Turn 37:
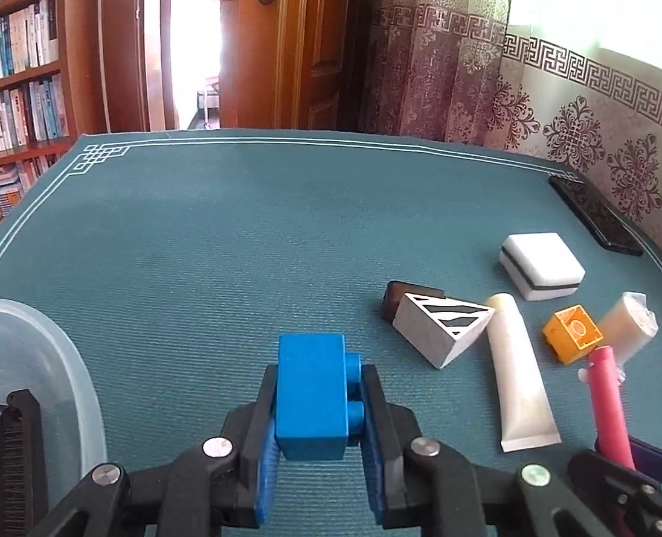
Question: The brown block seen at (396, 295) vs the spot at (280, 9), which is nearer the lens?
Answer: brown block seen at (396, 295)

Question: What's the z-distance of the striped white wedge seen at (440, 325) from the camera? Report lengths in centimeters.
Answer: 18.8

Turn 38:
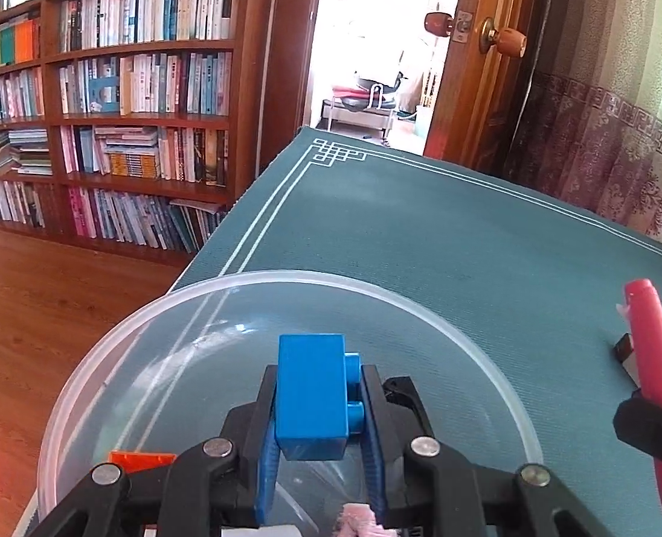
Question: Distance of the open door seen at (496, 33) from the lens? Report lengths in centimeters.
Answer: 48.7

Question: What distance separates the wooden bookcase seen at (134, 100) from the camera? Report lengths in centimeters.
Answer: 103.2

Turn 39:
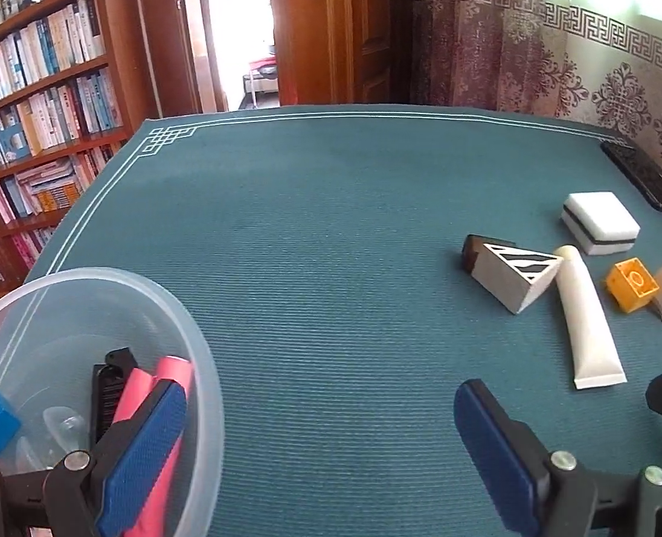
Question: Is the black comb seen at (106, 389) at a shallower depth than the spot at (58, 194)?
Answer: yep

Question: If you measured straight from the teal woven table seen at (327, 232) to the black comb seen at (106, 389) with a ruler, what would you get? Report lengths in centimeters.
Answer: 18.0

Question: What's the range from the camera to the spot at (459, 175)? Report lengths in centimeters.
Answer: 32.6

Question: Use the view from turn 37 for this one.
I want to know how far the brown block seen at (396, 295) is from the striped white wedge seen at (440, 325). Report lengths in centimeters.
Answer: 3.6

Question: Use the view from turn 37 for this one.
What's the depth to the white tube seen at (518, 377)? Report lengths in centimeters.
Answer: 18.1

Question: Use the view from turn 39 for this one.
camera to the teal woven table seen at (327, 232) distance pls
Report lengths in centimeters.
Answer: 26.9

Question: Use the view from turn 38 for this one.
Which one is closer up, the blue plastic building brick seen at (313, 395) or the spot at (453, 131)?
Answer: blue plastic building brick seen at (313, 395)

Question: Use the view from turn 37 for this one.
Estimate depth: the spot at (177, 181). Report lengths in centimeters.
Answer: 33.5

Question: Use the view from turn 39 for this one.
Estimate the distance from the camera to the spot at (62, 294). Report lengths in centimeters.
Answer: 19.3

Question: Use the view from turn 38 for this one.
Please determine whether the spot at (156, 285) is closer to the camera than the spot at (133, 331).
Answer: nope

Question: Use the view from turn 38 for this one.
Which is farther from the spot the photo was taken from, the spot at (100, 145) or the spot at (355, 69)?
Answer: spot at (355, 69)

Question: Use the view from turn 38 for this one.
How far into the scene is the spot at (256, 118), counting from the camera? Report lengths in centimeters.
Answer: 115.7

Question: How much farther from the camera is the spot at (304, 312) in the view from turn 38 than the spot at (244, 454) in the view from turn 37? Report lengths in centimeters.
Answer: 13.7

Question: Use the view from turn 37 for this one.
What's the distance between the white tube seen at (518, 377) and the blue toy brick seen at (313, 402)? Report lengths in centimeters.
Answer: 14.3

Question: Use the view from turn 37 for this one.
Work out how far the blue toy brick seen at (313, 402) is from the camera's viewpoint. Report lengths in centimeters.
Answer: 9.3

